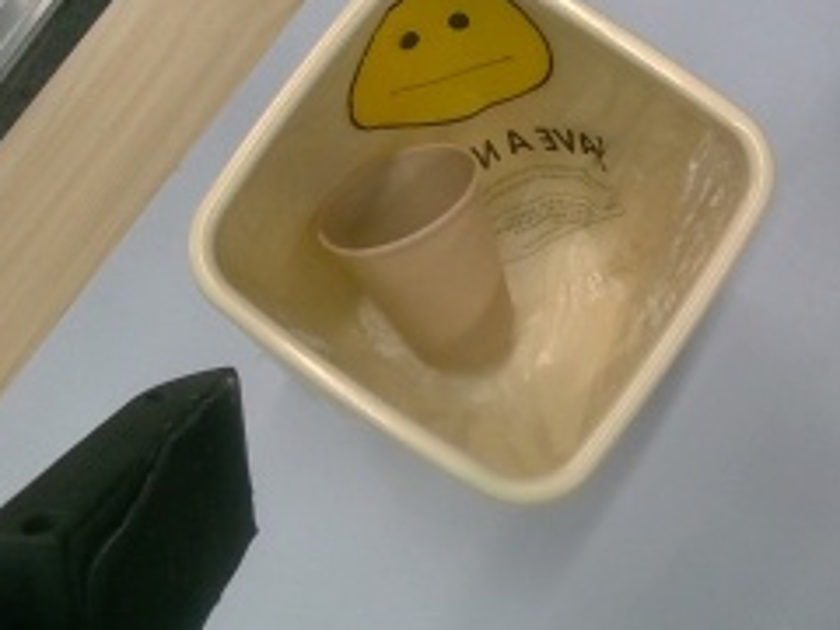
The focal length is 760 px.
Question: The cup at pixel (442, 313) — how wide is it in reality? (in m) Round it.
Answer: 0.06 metres

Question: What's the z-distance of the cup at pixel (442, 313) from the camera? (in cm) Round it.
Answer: 35 centimetres

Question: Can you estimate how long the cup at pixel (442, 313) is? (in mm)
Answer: 104 millimetres

